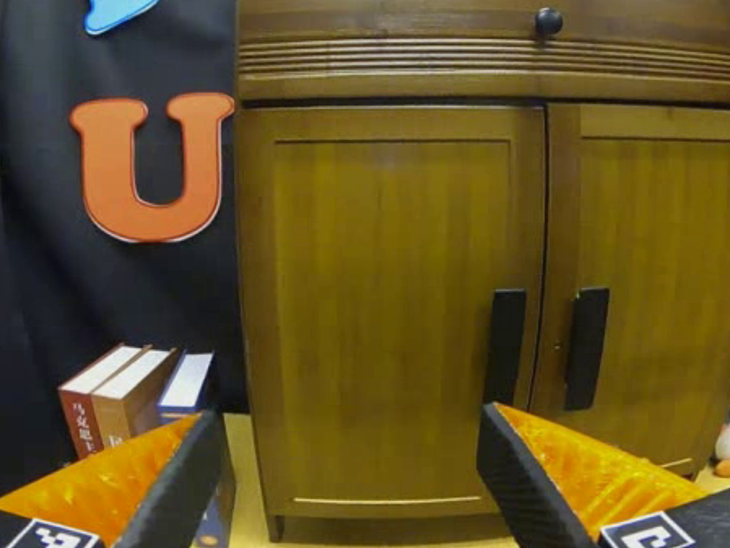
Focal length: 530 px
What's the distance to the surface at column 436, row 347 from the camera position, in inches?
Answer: 18.5 inches.
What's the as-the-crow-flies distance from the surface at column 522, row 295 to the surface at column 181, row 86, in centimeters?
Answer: 70.0 centimeters.
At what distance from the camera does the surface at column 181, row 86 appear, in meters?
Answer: 0.805 meters.
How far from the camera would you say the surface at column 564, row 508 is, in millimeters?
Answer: 99 millimeters.
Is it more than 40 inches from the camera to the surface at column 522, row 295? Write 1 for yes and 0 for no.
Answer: 0
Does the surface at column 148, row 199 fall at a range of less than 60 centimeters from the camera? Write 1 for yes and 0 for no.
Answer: 0
